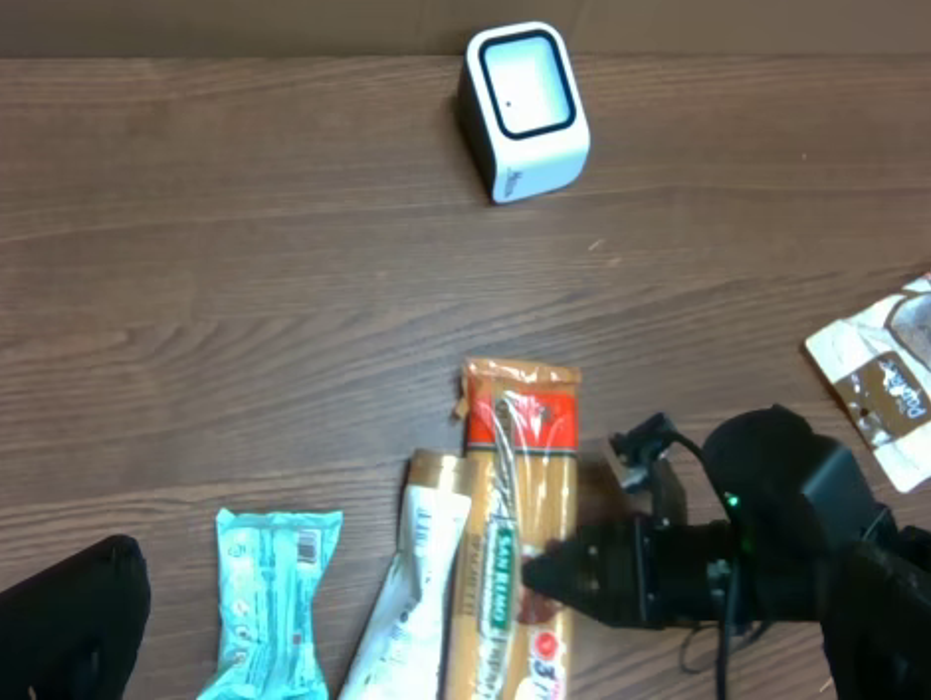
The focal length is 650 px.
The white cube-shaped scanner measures 10.1 cm across.
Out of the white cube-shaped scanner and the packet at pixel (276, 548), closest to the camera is the packet.
